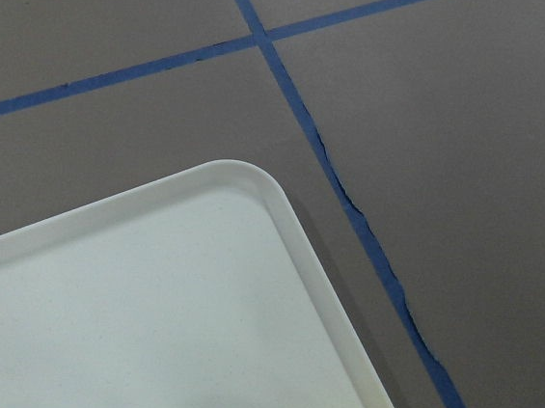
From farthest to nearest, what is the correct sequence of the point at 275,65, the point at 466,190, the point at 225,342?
the point at 275,65
the point at 466,190
the point at 225,342

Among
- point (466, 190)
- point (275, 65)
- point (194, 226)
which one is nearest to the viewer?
point (194, 226)

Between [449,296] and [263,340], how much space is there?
10.8 cm

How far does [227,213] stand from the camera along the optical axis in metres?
0.26

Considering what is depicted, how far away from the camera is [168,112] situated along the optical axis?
0.921 feet

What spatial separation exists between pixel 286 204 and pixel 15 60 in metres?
0.20

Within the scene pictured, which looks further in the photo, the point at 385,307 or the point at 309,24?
the point at 309,24

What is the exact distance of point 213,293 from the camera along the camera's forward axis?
0.781 feet

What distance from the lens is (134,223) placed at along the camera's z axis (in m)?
0.25

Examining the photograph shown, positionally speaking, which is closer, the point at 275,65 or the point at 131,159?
the point at 131,159

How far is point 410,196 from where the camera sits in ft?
0.90

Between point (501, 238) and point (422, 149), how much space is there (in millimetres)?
72

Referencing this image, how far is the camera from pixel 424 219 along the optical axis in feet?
0.89

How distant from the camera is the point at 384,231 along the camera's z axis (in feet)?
0.87

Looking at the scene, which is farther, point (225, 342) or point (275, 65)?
point (275, 65)

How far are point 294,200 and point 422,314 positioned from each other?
96mm

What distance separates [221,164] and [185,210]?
3.5 cm

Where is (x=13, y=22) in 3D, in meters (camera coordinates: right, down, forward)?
(-0.173, -0.121, 0.295)

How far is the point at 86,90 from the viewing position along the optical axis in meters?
0.28

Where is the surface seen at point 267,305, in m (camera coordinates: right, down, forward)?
(-0.003, 0.054, 0.239)

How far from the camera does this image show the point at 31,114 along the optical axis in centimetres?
27.0

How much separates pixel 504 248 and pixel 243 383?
171mm

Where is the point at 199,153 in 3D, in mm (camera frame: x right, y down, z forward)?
(-45, -30, 272)
